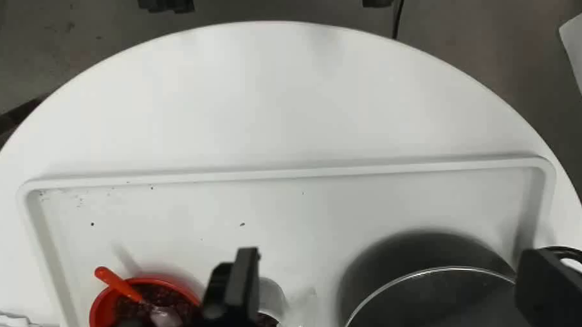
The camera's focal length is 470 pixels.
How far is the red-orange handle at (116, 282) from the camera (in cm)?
60.8
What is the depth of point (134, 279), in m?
0.618
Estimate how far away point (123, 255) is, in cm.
64.1
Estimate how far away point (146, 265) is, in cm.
64.8
